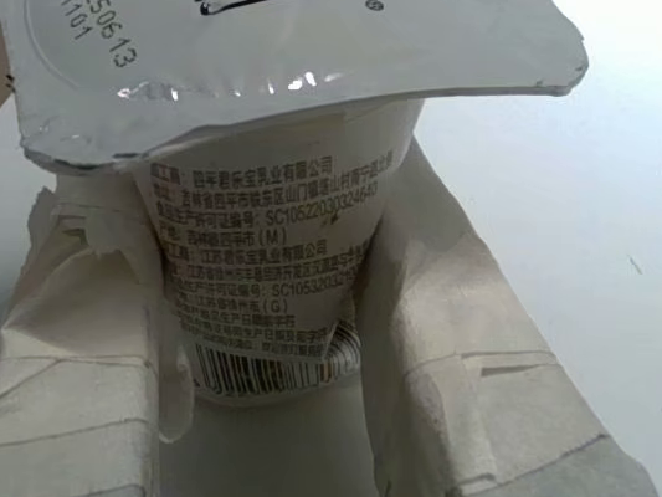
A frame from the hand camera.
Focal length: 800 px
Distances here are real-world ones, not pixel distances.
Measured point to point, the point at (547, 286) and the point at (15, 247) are 106 mm apart.
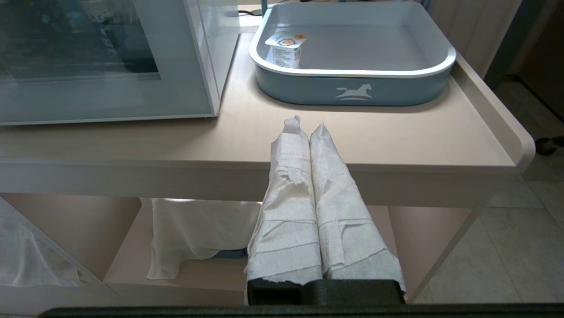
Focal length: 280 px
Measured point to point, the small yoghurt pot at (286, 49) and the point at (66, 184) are 425 mm apart.
